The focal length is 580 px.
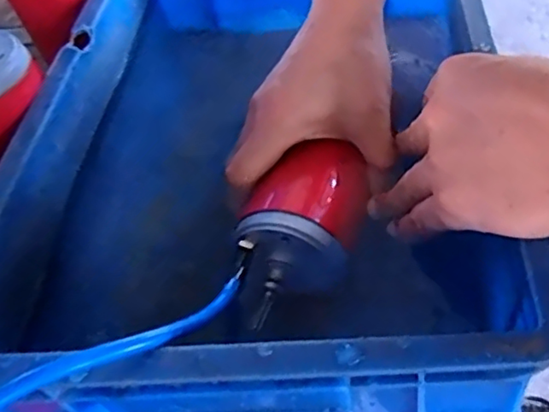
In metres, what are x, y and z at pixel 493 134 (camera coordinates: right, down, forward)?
(0.102, -0.033, 0.258)

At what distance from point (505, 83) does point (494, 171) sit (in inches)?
1.69

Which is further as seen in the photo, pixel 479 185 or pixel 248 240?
pixel 248 240

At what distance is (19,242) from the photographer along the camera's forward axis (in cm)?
35.8

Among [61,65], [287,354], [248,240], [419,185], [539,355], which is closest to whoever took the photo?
[539,355]

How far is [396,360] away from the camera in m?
0.248

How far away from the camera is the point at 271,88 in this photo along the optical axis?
38.4 centimetres

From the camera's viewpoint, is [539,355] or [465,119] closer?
[539,355]

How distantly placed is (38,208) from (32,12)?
8.00 inches

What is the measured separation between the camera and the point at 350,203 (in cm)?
37.6

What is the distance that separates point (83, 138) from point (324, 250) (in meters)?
0.192

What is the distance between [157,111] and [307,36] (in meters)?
0.189

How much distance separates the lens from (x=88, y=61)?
43.0 centimetres

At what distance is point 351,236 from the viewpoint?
376 mm

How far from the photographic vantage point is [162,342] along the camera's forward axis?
274mm

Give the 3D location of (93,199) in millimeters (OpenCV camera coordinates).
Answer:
(-120, -6, 426)

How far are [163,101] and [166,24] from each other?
0.081 m

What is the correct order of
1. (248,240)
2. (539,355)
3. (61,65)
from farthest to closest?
1. (61,65)
2. (248,240)
3. (539,355)

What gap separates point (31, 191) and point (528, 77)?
285 millimetres

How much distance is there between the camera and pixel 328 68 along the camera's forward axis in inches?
14.18

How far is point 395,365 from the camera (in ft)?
0.807

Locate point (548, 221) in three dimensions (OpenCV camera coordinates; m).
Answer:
(0.126, 0.007, 0.255)

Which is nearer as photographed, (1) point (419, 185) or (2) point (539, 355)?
(2) point (539, 355)
